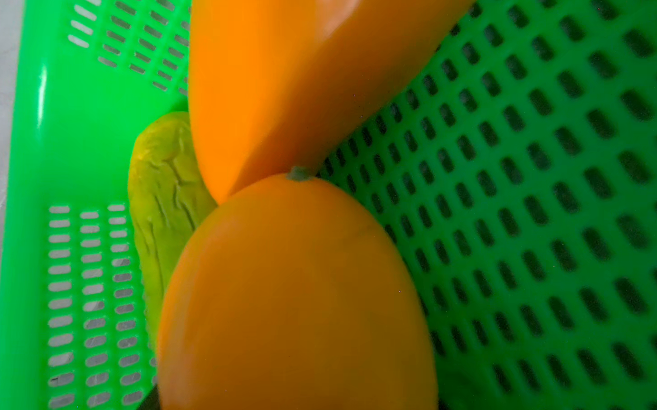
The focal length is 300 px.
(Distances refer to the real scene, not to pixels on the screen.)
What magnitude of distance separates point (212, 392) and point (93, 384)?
0.337ft

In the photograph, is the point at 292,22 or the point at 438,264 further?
the point at 438,264

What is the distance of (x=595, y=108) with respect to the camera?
0.248 ft

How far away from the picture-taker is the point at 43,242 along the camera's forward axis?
130 mm

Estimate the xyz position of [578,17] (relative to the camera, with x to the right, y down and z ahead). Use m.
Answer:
(0.058, -0.041, 0.078)

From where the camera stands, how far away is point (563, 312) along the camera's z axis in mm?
79

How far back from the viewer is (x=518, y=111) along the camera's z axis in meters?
0.085

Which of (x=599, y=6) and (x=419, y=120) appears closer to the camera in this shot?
(x=599, y=6)

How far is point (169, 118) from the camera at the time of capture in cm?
13.4

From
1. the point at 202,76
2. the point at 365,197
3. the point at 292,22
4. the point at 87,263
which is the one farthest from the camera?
the point at 87,263

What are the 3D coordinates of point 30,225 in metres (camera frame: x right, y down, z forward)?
(-0.139, 0.009, 0.128)

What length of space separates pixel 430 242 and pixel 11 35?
0.228 m

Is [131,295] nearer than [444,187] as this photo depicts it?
No

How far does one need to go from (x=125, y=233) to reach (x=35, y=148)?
54 mm

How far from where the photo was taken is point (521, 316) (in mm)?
85

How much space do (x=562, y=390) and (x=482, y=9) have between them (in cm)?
9.5

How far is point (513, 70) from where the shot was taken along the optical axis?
86 millimetres

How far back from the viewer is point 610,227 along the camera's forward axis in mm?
74

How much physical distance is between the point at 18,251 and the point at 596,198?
0.205m

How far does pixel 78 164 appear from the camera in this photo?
14.3 centimetres

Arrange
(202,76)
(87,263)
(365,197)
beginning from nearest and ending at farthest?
(202,76), (365,197), (87,263)

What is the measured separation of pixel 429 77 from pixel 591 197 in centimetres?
5.2

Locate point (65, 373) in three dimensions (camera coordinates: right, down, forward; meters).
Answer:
(-0.112, 0.067, 0.117)
